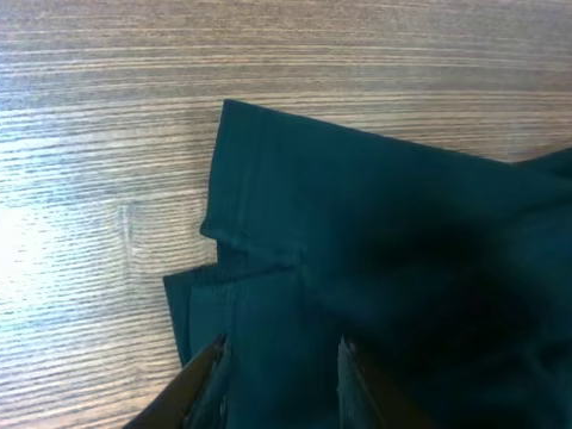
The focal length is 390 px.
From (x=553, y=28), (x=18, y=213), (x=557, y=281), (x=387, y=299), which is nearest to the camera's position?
(x=18, y=213)

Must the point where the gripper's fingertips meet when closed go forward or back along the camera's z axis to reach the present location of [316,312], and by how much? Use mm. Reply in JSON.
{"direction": "forward", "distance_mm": 90}

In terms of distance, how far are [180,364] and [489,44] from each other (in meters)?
0.246

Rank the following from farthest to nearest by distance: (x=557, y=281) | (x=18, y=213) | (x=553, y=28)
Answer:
(x=553, y=28), (x=557, y=281), (x=18, y=213)

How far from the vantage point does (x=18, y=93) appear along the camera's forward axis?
0.167 meters

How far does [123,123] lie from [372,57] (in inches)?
5.23

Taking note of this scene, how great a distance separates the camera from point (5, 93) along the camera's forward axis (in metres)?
0.166

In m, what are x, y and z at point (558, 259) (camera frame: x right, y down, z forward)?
(0.157, 0.026, 0.219)

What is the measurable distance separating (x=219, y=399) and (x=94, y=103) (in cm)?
14.9

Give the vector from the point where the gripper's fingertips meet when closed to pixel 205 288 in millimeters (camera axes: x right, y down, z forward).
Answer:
(-37, 1, 84)

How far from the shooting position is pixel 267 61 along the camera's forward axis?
0.640ft

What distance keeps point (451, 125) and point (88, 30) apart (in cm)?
19.2

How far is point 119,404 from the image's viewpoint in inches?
6.79

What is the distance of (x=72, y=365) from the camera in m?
0.168

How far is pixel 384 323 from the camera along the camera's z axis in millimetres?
193

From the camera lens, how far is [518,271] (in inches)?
8.38

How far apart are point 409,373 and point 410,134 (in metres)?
0.127

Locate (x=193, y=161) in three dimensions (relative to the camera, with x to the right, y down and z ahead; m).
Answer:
(-0.044, -0.025, 0.184)

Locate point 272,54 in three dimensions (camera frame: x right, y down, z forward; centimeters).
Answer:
(-0.7, -8.1, 19.6)

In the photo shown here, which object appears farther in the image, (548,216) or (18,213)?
(548,216)

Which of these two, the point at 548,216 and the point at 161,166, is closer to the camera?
the point at 161,166

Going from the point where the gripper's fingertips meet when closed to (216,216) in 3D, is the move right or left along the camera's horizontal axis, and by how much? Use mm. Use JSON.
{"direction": "left", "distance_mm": 32}

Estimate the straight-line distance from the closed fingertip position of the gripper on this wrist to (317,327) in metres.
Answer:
0.093

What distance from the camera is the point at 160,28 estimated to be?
0.600 ft

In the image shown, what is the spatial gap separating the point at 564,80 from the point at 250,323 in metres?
0.244

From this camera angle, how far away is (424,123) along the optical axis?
216 mm
